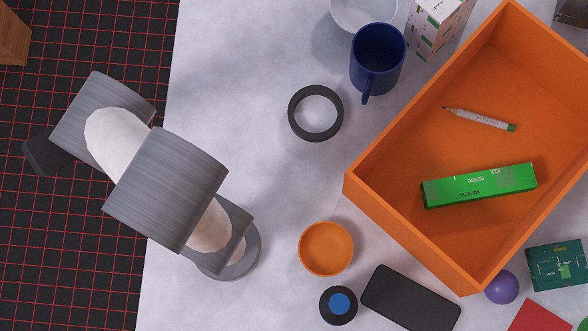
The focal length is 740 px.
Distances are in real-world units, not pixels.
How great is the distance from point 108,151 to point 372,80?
0.549 metres

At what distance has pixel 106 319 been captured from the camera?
79.18 inches

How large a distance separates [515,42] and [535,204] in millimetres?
273

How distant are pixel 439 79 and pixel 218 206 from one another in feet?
1.473

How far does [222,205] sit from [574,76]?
60.1 centimetres

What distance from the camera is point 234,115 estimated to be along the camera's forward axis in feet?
4.273

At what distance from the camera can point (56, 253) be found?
2056 mm

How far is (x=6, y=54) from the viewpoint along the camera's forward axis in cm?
209.0

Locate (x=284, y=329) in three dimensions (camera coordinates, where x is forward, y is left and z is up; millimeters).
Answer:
(1219, 15, -269)

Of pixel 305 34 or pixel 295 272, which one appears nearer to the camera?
pixel 295 272

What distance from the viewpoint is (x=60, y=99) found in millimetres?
2155

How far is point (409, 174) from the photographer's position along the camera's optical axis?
1.264m

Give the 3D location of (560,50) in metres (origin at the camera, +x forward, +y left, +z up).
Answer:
(1.150, -0.414, 0.179)

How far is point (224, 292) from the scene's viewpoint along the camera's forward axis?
1236 mm

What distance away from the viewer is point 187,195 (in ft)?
2.303

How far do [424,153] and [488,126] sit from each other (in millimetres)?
121

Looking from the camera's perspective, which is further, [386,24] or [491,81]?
[491,81]

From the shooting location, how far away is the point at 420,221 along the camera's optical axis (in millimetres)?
1246

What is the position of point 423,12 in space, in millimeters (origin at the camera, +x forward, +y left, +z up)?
(1161, -202, 240)

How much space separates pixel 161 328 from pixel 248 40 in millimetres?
523
